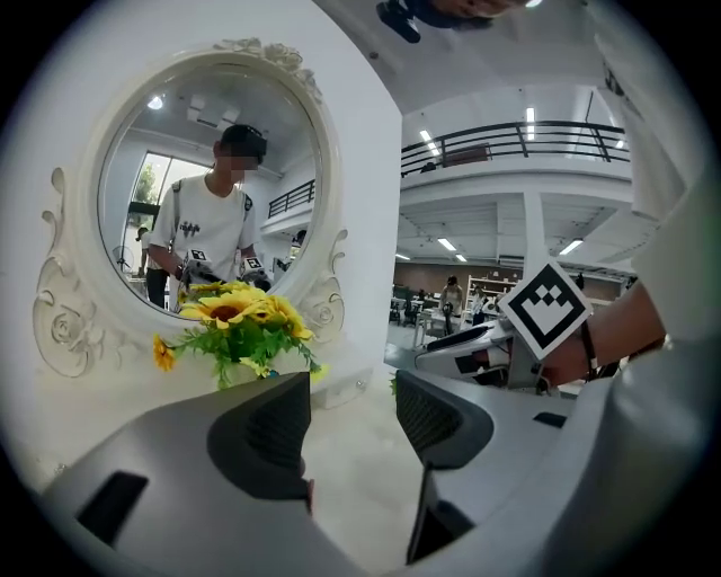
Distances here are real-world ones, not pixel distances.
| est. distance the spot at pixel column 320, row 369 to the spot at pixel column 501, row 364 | 0.7 ft. |
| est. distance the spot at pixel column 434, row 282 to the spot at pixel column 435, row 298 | 1.6 ft. |
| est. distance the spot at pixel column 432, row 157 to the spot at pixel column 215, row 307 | 12.2 ft. |
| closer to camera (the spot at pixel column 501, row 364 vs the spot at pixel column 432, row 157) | The spot at pixel column 501, row 364. |
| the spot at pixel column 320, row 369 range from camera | 0.7 ft. |
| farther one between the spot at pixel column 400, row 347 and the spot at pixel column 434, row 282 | The spot at pixel column 434, row 282. |
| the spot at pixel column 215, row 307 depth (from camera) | 0.6 ft. |
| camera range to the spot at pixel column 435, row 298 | 15.8 ft. |
